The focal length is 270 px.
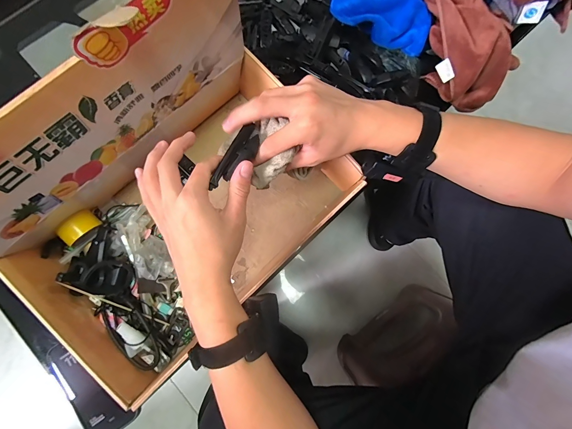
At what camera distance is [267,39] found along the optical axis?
496 mm

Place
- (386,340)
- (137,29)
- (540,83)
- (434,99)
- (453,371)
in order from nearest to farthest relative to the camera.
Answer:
(137,29) < (453,371) < (434,99) < (386,340) < (540,83)

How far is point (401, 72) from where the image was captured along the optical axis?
0.482 m

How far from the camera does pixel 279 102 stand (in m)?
0.257

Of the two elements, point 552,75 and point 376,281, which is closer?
point 376,281

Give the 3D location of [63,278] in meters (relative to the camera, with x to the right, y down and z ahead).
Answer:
(-0.294, 0.084, 0.360)

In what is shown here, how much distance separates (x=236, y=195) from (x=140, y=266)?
21.7 cm

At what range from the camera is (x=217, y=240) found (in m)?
0.254

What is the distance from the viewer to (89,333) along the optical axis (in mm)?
369

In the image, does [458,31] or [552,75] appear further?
[552,75]

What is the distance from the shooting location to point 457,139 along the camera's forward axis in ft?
0.968

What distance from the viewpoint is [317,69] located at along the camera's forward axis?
462 mm

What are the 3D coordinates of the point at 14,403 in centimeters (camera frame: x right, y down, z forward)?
(-80.7, 56.4, 81.0)

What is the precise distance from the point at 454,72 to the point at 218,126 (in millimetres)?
418

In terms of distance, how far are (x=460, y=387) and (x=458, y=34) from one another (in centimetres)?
52.6

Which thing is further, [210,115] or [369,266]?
[369,266]

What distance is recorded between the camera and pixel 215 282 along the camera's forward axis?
251mm

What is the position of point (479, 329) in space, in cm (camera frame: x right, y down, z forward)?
(27.8, 16.6, 39.1)

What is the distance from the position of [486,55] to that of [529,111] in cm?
91.5

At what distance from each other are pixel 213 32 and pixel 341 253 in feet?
2.306

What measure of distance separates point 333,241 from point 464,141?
0.603m

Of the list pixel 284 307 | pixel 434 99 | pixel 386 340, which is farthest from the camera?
pixel 284 307

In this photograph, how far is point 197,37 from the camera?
0.302 metres
